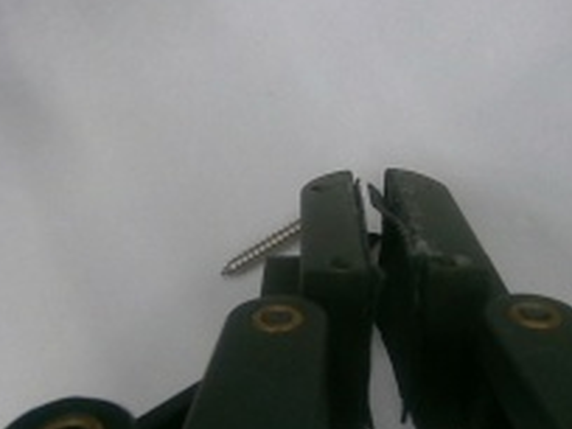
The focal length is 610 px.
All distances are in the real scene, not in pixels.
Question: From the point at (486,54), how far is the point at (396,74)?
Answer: Around 0.017 meters.

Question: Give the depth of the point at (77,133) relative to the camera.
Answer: The camera is 0.137 meters from the point at (77,133).

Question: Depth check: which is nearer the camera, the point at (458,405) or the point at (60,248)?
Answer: The point at (458,405) is in front.

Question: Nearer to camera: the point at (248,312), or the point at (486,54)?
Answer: The point at (248,312) is closest.

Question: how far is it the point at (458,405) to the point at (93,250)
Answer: Roughly 0.082 meters in a straight line.

